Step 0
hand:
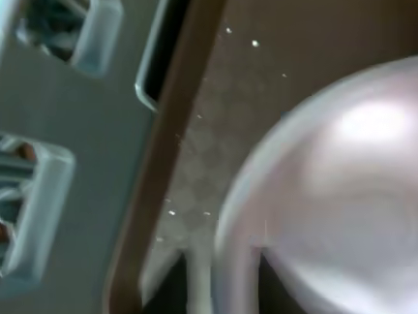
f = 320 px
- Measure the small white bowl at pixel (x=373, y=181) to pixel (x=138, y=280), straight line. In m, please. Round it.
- 0.13 m or so.
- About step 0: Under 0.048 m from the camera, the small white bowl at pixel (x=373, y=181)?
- No.
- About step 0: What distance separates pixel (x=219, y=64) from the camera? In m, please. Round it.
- Pixel (x=219, y=64) sits about 0.18 m away.
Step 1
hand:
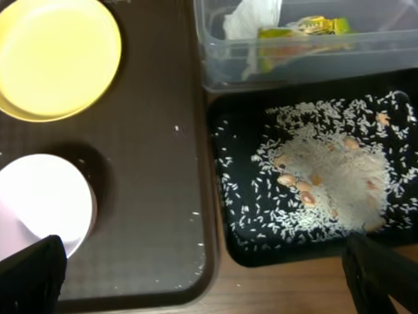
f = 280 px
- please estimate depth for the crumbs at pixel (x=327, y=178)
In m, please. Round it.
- Depth: 0.34 m.
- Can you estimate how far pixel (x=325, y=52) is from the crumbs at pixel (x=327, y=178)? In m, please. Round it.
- ~0.14 m
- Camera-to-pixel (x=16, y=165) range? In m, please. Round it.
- Maybe 0.29 m.
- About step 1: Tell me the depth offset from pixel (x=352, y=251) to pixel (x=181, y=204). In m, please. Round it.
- 0.24 m.
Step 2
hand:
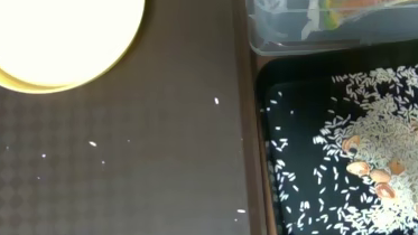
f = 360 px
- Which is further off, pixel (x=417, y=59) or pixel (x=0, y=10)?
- It's pixel (x=0, y=10).
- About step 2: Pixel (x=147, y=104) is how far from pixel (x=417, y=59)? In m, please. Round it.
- 0.26 m
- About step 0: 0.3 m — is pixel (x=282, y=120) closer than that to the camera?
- Yes.
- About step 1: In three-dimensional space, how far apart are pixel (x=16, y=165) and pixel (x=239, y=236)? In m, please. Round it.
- Approximately 0.25 m.
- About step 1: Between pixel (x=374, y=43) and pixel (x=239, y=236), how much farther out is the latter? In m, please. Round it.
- 0.05 m farther.
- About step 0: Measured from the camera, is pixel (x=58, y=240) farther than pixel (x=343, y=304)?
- Yes.
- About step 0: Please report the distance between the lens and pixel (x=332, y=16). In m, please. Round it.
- It's 0.16 m away.
